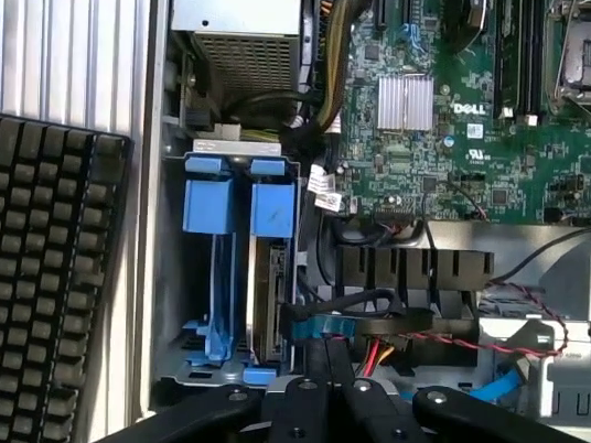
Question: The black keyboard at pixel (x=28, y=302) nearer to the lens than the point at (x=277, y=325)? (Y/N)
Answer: N

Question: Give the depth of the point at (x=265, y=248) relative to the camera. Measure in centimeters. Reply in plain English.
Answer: 22.4 cm.

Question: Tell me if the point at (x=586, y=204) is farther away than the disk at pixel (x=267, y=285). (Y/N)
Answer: Y

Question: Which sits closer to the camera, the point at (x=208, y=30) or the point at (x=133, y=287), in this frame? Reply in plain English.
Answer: It's the point at (x=208, y=30).

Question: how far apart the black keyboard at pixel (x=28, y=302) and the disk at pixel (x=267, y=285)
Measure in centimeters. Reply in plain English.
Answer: They're about 23.8 cm apart.

